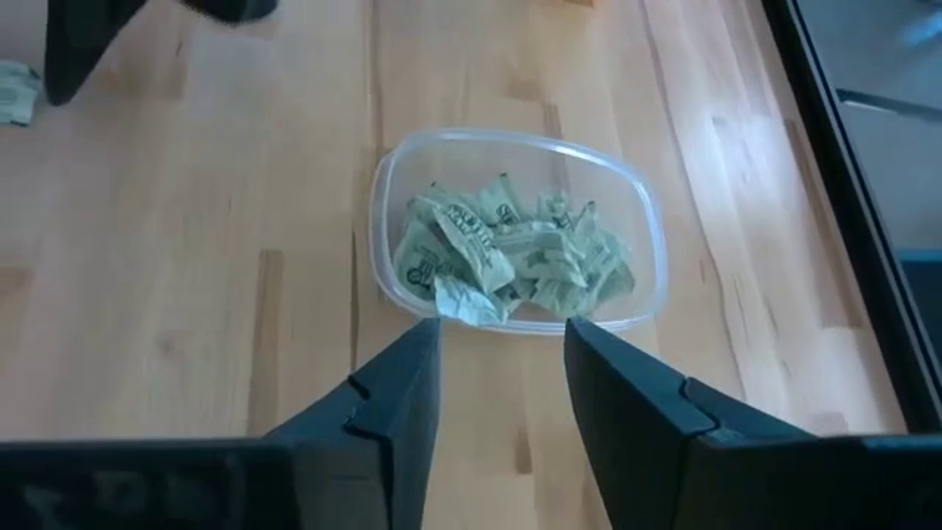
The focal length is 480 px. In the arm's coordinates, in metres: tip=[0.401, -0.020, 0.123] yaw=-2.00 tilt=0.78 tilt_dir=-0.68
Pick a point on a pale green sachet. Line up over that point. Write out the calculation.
Pale green sachet: pixel (465, 304)
Going straight down, the gripper lands at: (424, 403)
Offset right in the image ~ 0.008 m
Offset up in the image ~ 0.035 m
Image right, in the arm's axes = (cos(yaw), sin(yaw)) = (cos(-2.00), sin(-2.00)) = (-0.416, -0.909)
Image up, in the arm's axes = (-sin(yaw), cos(yaw)) = (0.909, -0.416)
Move = offset right * image right + offset up * image up = 0.008 * (-0.416, -0.909) + 0.035 * (0.909, -0.416) = (0.028, -0.022) m
Goal = tip + move = (0.401, -0.020) + (0.028, -0.022) = (0.429, -0.042) m
Length of the move = sqrt(0.028**2 + (-0.022)**2) = 0.036 m
Lined up already (within 0.02 m)? 0.036 >= 0.02, so no
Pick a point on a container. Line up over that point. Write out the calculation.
Container: pixel (561, 168)
Going straight down, the gripper lands at: (424, 403)
Offset right in the image ~ 0.081 m
Offset up in the image ~ 0.144 m
Image right, in the arm's axes = (cos(yaw), sin(yaw)) = (cos(-2.00), sin(-2.00)) = (-0.416, -0.909)
Image up, in the arm's axes = (-sin(yaw), cos(yaw)) = (0.909, -0.416)
Move = offset right * image right + offset up * image up = 0.081 * (-0.416, -0.909) + 0.144 * (0.909, -0.416) = (0.097, -0.134) m
Goal = tip + move = (0.401, -0.020) + (0.097, -0.134) = (0.498, -0.154) m
Length of the move = sqrt(0.097**2 + (-0.134)**2) = 0.165 m
Lined up already (within 0.02 m)? 0.165 >= 0.02, so no
